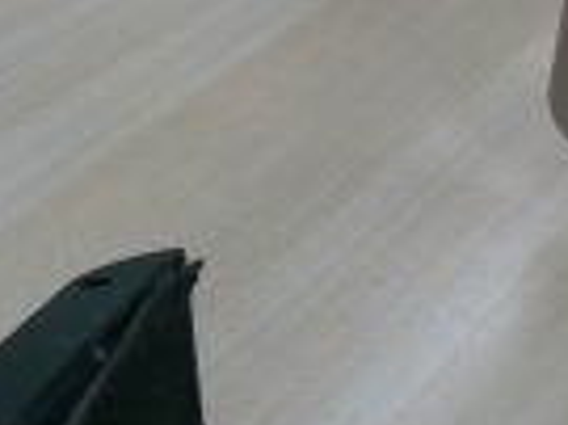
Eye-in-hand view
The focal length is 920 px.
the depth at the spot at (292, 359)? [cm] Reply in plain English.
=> The spot at (292, 359) is at a depth of 16.0 centimeters.
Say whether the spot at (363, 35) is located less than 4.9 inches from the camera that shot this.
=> no
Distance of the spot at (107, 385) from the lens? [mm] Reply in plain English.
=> Seen from the camera, the spot at (107, 385) lies at a depth of 78 millimeters.
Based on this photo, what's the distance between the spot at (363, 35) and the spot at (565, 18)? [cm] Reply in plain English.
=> The straight-line distance between the spot at (363, 35) and the spot at (565, 18) is 7.6 centimeters.
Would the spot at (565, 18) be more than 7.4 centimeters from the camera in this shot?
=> yes
